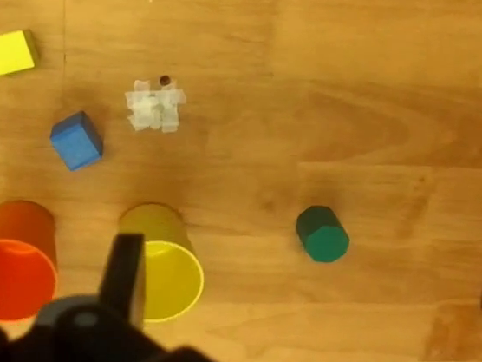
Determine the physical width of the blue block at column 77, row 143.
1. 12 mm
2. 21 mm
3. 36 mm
3.
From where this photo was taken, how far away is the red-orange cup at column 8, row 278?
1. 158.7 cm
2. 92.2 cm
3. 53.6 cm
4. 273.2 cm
3.
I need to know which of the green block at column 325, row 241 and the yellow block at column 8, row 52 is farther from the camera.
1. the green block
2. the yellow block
1.
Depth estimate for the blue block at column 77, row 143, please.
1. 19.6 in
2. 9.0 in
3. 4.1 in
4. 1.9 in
1.
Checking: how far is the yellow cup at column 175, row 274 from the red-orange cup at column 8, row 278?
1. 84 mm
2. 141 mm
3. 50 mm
2.
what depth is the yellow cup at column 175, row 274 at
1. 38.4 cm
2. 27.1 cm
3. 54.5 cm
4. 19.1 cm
3.
